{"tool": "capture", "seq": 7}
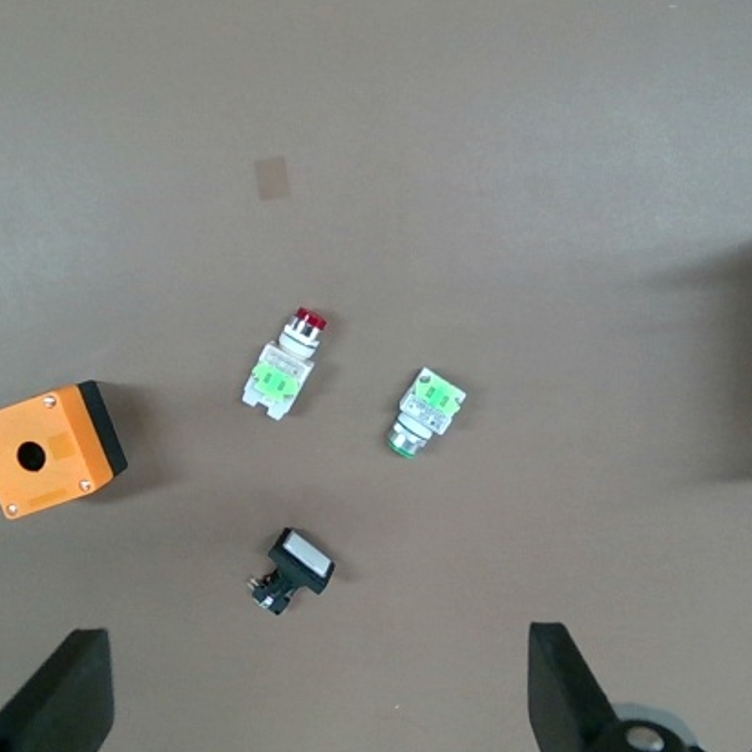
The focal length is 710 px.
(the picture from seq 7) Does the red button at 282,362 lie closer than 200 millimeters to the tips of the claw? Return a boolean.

false

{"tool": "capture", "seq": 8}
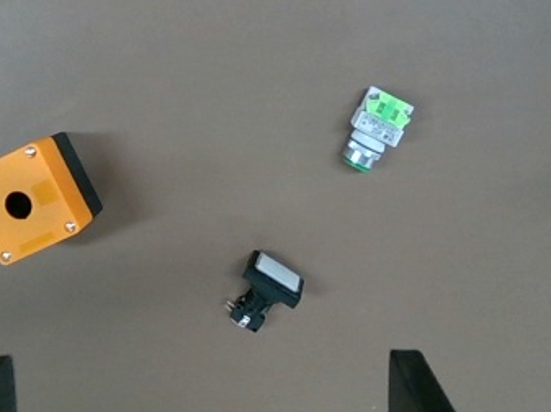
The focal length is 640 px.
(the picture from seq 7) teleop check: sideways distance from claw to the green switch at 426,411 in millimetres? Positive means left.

-52

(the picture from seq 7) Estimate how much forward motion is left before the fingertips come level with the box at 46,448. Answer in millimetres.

334

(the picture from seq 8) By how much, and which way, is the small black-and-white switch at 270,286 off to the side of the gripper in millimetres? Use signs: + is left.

-30

